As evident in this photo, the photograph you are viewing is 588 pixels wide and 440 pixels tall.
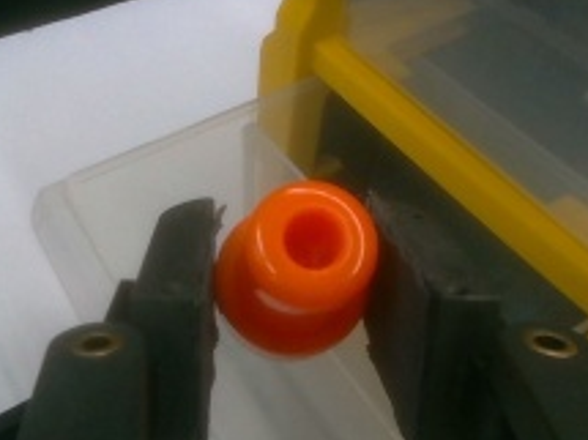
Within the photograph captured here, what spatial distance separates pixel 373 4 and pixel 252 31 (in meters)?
0.252

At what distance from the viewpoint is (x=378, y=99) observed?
0.191 metres

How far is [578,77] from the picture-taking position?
5.78 inches

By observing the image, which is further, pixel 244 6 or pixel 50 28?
pixel 244 6

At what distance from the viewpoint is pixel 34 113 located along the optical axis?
1.129 ft

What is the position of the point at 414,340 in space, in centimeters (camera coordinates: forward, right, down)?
(7.8, 1.5, 1.5)

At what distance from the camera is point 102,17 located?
0.418 metres

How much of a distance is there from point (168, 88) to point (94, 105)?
0.157 feet

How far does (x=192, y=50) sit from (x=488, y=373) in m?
0.367

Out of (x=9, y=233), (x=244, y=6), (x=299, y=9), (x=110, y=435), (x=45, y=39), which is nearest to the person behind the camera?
(x=110, y=435)

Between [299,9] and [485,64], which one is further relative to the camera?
[299,9]

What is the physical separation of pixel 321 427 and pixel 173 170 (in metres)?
0.119

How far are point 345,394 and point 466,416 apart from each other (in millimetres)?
179

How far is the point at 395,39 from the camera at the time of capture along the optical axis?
18.5 cm

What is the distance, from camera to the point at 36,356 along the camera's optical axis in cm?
24.6

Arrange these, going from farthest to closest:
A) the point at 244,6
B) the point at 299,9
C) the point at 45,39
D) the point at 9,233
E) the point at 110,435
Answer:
the point at 244,6 → the point at 45,39 → the point at 9,233 → the point at 299,9 → the point at 110,435

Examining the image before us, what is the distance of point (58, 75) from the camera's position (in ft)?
1.216

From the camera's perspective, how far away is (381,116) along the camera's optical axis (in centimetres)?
19.3

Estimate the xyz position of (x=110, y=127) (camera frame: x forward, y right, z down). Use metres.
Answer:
(0.344, -0.109, -0.055)

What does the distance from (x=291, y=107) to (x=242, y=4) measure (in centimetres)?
26.3

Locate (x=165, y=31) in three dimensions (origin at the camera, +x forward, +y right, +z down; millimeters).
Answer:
(413, -92, -134)

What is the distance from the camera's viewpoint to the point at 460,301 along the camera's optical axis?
74 millimetres
